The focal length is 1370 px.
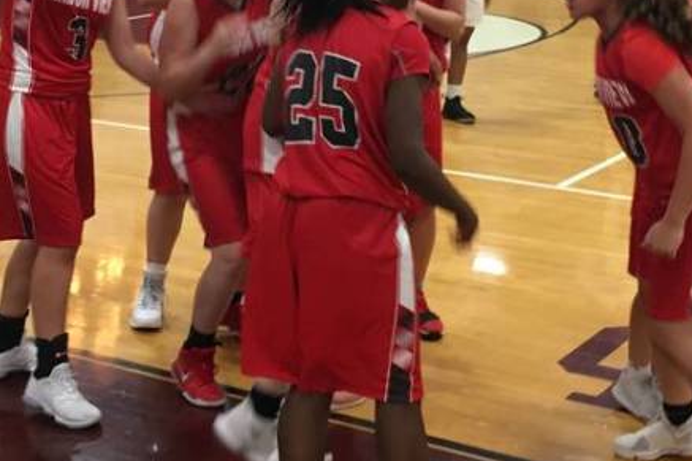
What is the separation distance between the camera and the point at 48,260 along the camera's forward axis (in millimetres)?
4466

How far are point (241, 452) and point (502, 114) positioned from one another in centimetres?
564

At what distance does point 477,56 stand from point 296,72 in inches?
344

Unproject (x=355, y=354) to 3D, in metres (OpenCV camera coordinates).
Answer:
(0.02, 0.29, 3.21)

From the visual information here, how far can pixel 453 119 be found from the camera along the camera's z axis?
9.17 metres

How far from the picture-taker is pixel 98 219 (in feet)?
22.5

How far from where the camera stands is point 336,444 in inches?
174

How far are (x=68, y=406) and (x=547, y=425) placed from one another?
5.15 ft

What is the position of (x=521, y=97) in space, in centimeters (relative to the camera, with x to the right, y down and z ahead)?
(130, -98, 1010)

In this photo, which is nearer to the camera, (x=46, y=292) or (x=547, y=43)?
(x=46, y=292)

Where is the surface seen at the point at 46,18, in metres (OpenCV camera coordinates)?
(-0.97, -0.69, 4.40)

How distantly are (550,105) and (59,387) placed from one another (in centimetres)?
601

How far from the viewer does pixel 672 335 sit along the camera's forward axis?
3837 millimetres

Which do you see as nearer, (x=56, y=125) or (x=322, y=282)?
(x=322, y=282)

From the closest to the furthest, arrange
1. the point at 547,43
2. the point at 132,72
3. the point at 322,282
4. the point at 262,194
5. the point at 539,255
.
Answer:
1. the point at 322,282
2. the point at 262,194
3. the point at 132,72
4. the point at 539,255
5. the point at 547,43

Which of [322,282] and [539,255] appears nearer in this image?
[322,282]

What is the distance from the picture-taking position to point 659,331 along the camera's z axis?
389 cm

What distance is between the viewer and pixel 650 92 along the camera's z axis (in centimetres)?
368

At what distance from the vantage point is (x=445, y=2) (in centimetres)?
524

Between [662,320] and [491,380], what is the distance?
46.7 inches

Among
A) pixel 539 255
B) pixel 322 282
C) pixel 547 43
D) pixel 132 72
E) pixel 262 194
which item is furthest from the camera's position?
pixel 547 43

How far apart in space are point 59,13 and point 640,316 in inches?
84.9

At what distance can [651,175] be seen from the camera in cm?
387
